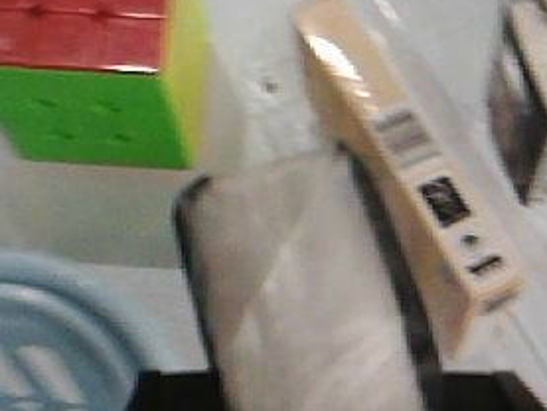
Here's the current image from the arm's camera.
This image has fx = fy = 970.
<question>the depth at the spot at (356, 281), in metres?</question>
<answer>roughly 0.103 metres</answer>
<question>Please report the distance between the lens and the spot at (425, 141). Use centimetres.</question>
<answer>roughly 40.2 centimetres</answer>
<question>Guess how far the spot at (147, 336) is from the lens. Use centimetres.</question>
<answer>roughly 26.8 centimetres</answer>
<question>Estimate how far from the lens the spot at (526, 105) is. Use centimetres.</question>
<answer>roughly 36.0 centimetres</answer>
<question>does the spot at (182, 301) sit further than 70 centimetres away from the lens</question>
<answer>nope</answer>
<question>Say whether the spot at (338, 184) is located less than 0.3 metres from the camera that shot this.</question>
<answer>yep</answer>
